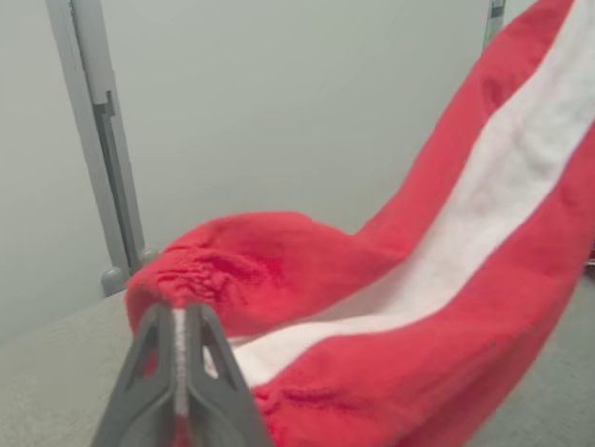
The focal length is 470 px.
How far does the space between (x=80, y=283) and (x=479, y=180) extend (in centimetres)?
64.8

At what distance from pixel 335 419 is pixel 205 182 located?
732 mm

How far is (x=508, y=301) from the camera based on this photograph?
0.140 metres

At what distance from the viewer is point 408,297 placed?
142mm

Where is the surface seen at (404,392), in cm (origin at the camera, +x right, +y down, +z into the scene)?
(2.5, 4.0, 11.5)

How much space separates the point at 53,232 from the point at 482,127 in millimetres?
604

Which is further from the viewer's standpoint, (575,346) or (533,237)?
(575,346)

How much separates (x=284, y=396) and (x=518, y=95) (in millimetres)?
127

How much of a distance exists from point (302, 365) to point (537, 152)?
100 mm

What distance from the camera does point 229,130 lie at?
0.814 metres

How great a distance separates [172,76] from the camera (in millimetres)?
708

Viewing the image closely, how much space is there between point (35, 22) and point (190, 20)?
23.0 centimetres

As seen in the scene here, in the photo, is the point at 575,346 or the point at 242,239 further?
the point at 575,346

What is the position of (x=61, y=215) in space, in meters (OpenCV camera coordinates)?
(-0.332, -0.015, 0.626)

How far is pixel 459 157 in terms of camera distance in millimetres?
168

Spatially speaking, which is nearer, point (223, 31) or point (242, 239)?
point (242, 239)

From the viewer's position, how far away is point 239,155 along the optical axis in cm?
84.7

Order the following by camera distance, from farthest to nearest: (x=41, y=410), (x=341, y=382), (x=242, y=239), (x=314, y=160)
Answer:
(x=314, y=160), (x=41, y=410), (x=242, y=239), (x=341, y=382)

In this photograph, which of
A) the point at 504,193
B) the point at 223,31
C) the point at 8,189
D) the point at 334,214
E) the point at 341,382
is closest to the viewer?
the point at 341,382

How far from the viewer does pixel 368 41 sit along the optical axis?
39.10 inches

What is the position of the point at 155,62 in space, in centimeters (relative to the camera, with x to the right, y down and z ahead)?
(-20.4, -23.3, 68.3)

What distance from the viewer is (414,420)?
0.381 feet

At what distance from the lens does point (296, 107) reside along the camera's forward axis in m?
0.906
